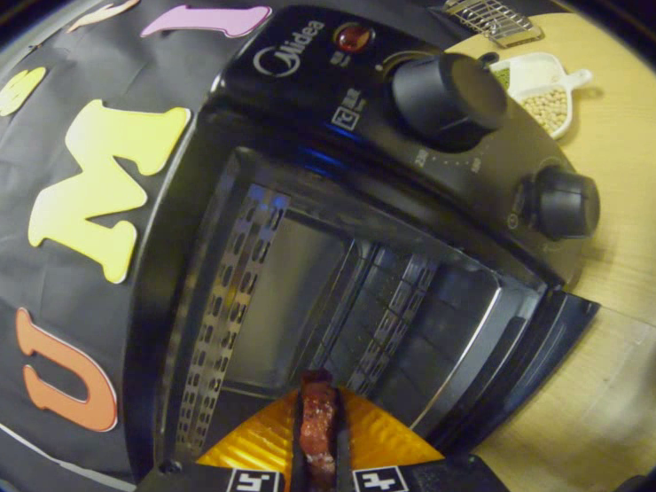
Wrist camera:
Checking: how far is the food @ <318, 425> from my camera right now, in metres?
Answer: 0.09
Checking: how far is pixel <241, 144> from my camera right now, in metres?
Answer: 0.07
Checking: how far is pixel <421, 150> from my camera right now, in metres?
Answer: 0.08
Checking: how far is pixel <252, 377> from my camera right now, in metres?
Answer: 0.32
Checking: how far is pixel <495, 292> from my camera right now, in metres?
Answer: 0.14
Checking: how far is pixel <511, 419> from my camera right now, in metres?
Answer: 0.11
